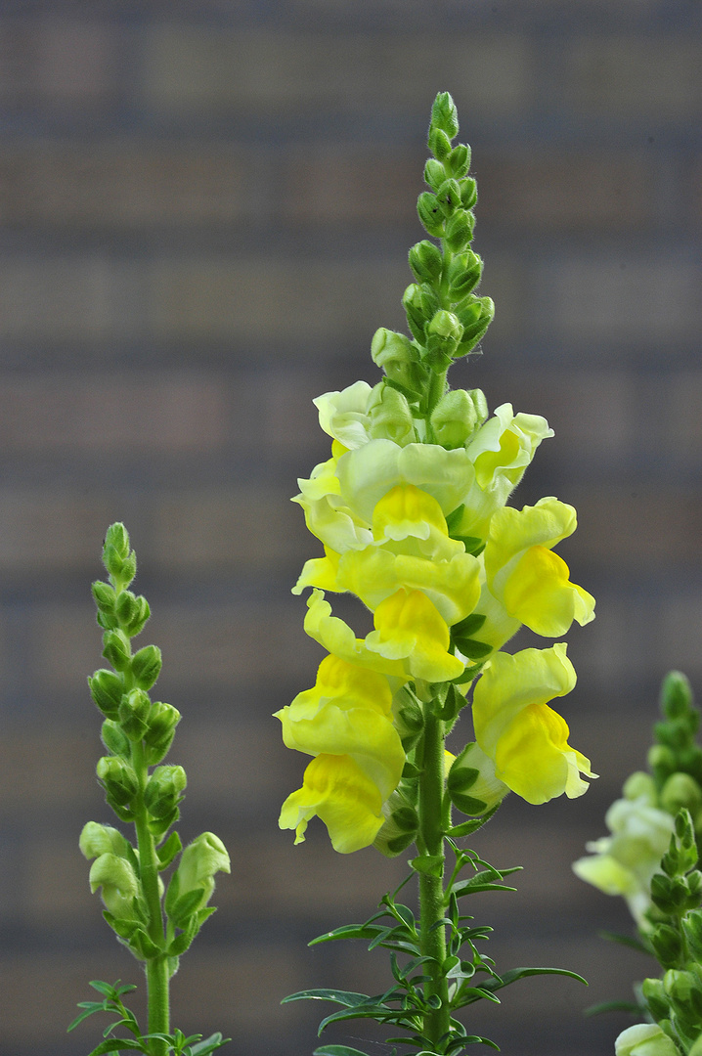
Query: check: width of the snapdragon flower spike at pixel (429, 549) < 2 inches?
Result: no
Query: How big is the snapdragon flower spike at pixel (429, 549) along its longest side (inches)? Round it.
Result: Roughly 7 inches.
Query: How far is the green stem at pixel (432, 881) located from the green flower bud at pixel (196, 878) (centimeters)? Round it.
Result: Looks like 7 centimeters.
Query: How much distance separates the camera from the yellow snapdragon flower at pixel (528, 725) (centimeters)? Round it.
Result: 42 centimeters.
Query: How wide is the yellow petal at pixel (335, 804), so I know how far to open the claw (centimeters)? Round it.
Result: About 2 centimeters.
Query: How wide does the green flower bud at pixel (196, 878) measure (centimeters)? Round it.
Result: It's about 1 centimeter across.
